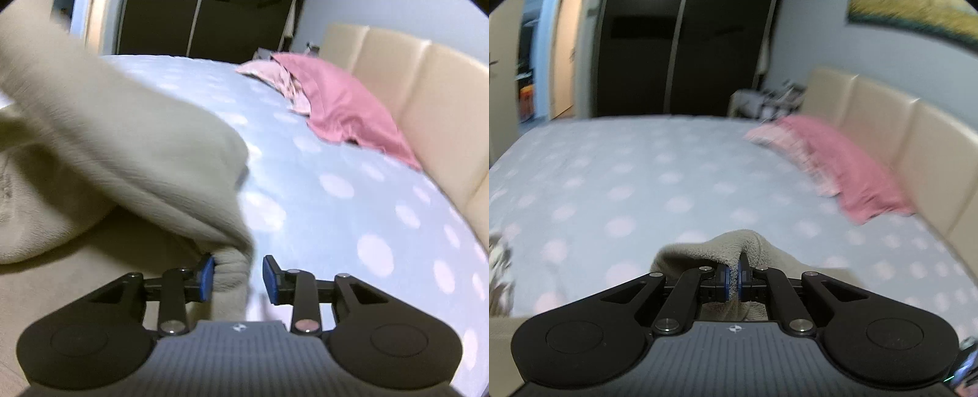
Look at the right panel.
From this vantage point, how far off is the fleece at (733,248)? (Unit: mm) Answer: 143
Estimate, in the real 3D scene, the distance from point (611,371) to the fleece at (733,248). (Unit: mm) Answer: 110
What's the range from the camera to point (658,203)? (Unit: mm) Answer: 600
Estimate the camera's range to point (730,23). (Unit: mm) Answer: 1666
